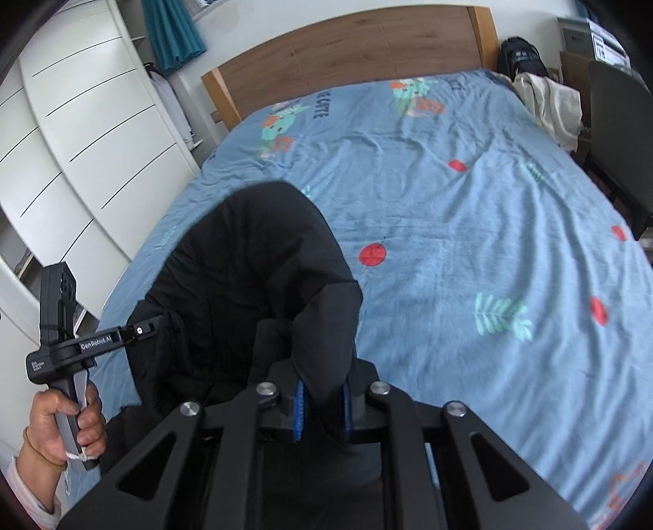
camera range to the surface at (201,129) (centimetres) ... 133.9
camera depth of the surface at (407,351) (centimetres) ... 25.9
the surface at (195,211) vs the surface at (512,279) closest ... surface at (512,279)
